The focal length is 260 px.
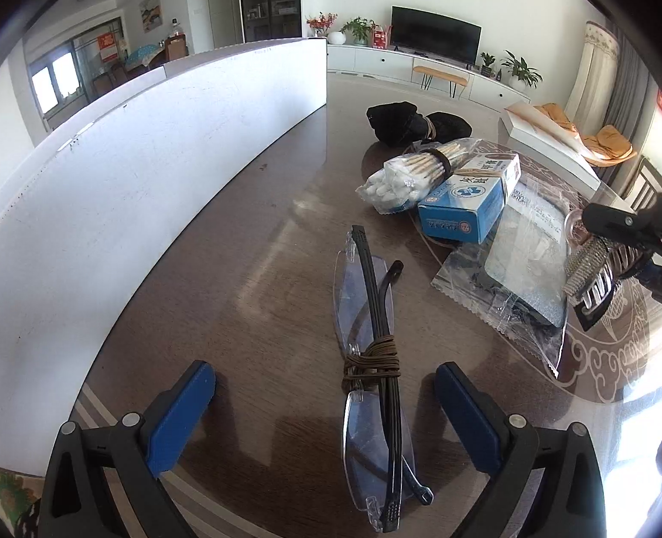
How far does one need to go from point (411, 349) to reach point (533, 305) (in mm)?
85

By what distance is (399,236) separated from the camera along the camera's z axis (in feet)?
0.542

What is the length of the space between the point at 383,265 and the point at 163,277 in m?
0.137

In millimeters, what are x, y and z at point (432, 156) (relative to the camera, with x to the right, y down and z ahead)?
(78, -87, 178)

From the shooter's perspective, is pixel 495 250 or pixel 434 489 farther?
pixel 495 250

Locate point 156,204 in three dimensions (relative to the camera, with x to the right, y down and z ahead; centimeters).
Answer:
(-10.6, -4.2, 13.3)

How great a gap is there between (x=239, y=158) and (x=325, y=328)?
6.36 inches

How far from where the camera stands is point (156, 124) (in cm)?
10.8

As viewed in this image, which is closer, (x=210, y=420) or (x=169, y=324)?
(x=210, y=420)

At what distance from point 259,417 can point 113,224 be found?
125 mm

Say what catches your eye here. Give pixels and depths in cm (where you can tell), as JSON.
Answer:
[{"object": "white upright board", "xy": [116, 172], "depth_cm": 9.6}, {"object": "brown glossy tabletop", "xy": [244, 292], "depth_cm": 13.8}, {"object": "brown cord", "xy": [374, 360]}]

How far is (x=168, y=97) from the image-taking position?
0.348 feet

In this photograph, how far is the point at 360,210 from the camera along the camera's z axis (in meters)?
0.179

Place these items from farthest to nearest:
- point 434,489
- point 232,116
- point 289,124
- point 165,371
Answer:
point 289,124
point 232,116
point 165,371
point 434,489

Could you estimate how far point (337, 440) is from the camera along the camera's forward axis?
0.311 feet

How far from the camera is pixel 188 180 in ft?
0.501

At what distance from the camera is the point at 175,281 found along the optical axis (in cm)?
14.1

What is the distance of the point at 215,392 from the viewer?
10.5 centimetres
